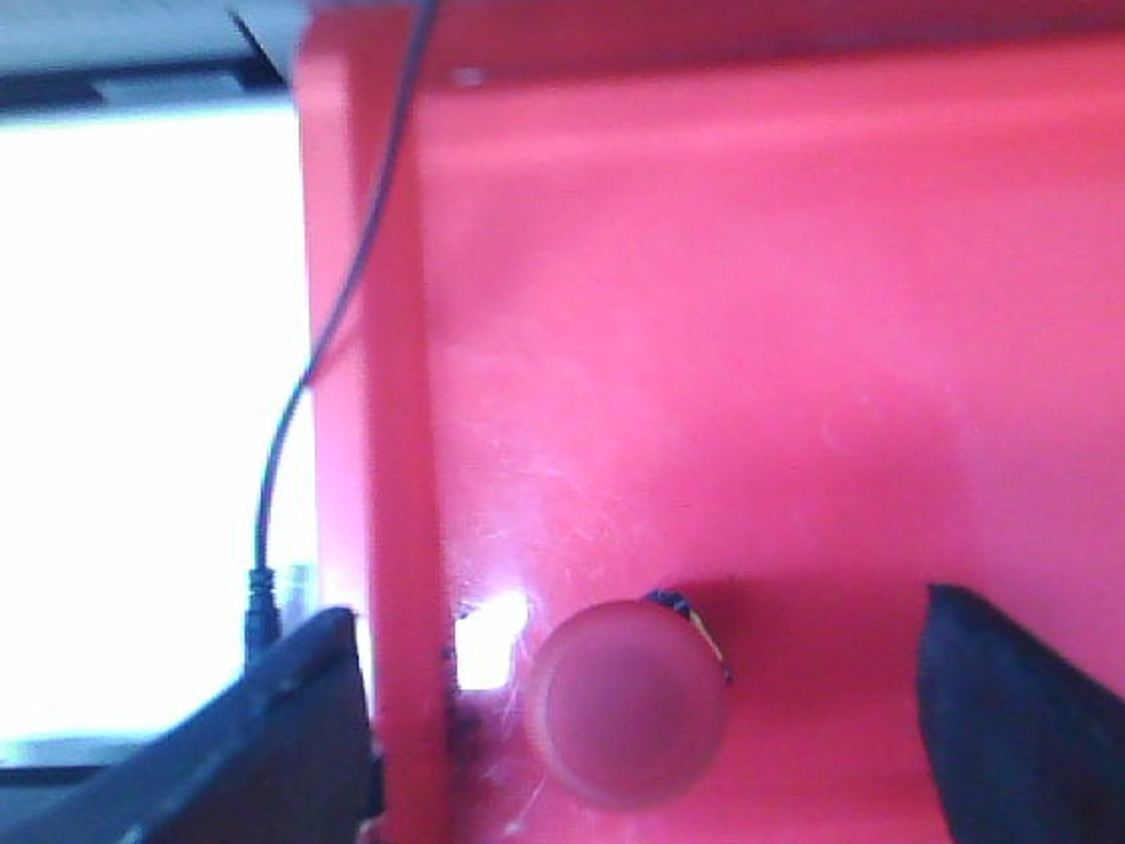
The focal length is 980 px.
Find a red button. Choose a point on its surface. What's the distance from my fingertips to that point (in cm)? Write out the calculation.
Where the fingertips would meet: at (653, 672), depth ≈ 11.7 cm
Red button: at (626, 700), depth ≈ 18.3 cm
Ahead = object depth − fingertip depth = 18.3 − 11.7 = 6.6 cm
Right of the fingertips ≈ -0.5 cm
Down from the fingertips ≈ 2.3 cm
Straight-line distance = √(ahead² + right² + down²) = √(6.6² + (-0.5)² + 2.3²) = 7.0 cm
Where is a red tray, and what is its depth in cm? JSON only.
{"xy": [845, 345], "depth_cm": 27.1}
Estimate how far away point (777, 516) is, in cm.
26.4
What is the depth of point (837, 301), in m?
0.273
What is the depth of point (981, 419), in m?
0.267
